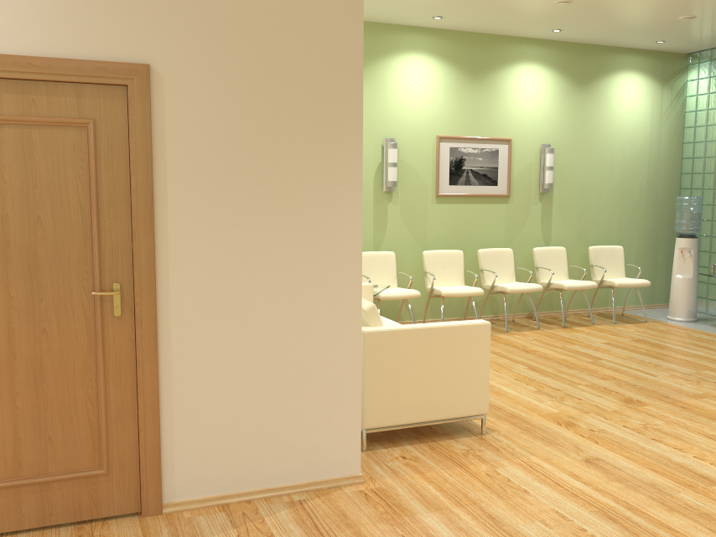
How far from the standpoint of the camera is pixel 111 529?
11.3 feet

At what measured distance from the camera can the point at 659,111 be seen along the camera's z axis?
31.4 feet

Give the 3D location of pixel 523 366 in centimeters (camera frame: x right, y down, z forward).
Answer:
(148, 88, 661)

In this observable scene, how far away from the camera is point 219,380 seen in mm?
3655

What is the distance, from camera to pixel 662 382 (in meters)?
6.07

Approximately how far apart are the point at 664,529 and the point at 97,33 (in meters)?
3.42

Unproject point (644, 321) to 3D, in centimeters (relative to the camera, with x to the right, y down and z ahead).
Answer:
(347, 64, 891)

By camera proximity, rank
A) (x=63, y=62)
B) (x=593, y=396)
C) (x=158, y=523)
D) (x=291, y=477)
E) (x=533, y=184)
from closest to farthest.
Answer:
(x=63, y=62) < (x=158, y=523) < (x=291, y=477) < (x=593, y=396) < (x=533, y=184)

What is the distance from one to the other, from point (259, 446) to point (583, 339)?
4.97 m

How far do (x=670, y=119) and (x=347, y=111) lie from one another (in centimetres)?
730

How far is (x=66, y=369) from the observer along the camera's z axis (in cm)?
340

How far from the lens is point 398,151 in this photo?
8315 mm

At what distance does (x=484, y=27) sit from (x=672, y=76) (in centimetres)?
303

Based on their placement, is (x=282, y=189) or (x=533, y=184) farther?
(x=533, y=184)

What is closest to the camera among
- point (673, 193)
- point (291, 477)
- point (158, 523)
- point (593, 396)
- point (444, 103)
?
point (158, 523)

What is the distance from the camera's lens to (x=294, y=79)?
11.9ft

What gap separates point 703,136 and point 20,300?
8.70 meters

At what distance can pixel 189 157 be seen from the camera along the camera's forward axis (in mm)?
3495

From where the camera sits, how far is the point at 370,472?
4.13 m

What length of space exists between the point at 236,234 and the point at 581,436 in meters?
2.64

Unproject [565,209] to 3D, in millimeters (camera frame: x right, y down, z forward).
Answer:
(2584, -741, 9201)

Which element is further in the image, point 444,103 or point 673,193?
point 673,193

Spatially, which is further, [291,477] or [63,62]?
[291,477]
